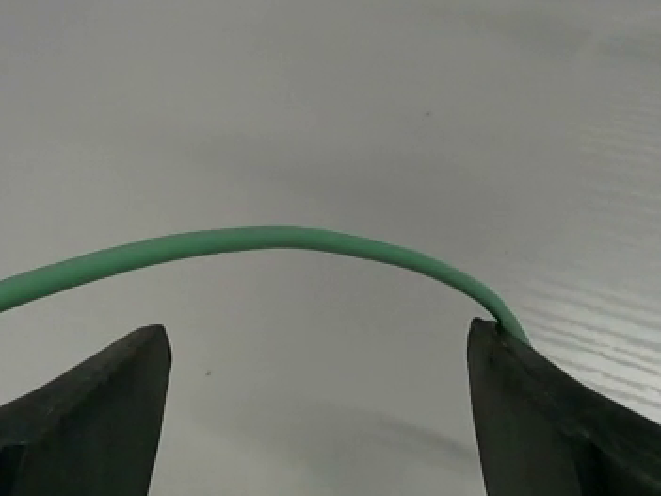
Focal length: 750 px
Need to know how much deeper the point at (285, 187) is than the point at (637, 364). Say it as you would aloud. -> Forty-three millimetres
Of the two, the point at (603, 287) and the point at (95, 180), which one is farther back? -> The point at (95, 180)
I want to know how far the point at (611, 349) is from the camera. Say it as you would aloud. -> Two hundred twenty millimetres
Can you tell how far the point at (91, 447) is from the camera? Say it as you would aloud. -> One hundred six millimetres
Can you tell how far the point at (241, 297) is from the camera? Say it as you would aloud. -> Two hundred fifty millimetres
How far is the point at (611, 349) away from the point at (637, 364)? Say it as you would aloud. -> Eight millimetres
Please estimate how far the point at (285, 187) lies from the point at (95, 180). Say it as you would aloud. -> Seventy-four millimetres
